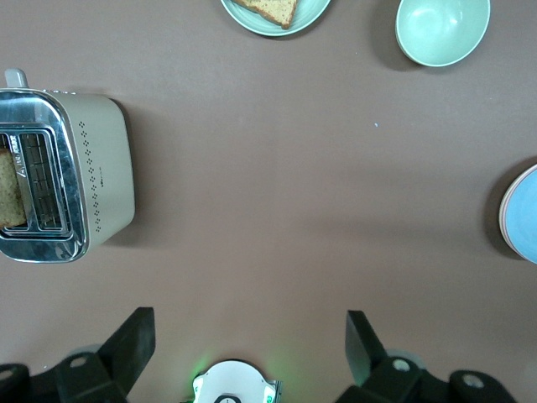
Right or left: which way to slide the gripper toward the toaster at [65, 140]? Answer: left
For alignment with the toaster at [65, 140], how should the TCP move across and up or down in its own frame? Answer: left: 272 millimeters, then up: 126 millimeters
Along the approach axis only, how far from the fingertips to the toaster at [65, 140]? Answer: 291 millimeters
